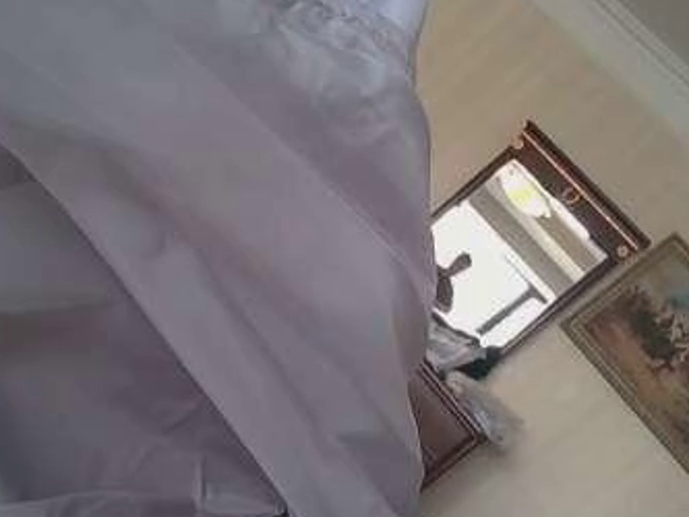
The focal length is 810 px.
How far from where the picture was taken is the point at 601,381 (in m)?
3.500

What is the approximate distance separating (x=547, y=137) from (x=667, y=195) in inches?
22.26

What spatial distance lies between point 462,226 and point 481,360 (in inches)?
24.92

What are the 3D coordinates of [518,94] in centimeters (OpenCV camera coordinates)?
(78.3, -73.6, 384.1)

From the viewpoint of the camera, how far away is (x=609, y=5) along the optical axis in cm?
376.8

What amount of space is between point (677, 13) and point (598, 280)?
109.2 cm

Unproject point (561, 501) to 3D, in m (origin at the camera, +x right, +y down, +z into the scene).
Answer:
(0.931, 1.045, 3.433)

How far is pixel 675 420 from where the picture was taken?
3.386 m

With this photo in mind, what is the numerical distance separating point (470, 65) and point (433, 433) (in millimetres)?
1795

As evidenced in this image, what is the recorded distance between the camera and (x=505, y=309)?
3602 millimetres

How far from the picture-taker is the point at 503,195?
3.700 metres

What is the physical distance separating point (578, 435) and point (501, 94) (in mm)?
1580

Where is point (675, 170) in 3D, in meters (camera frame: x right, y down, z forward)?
(1.411, -0.366, 3.608)

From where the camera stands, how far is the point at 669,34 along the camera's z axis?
11.654ft

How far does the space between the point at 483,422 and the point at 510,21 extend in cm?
191.3

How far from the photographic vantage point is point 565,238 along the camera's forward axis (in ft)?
11.816

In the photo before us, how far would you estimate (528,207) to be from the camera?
3.666 meters

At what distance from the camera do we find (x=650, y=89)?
3702mm
